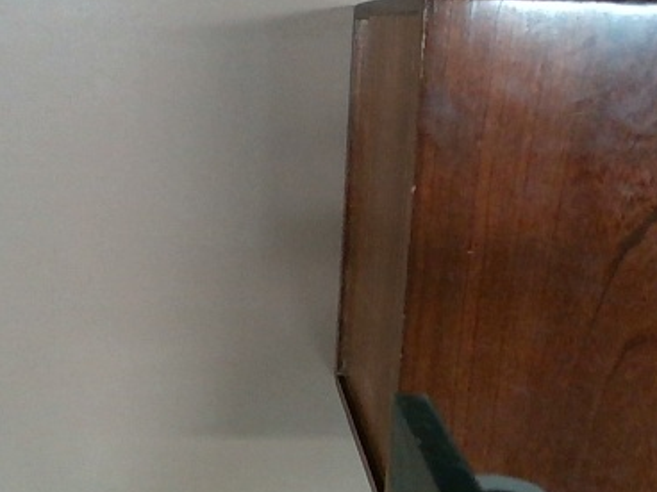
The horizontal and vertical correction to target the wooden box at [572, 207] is 21 cm to the right and 2 cm up.
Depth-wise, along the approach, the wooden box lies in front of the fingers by 25 cm.
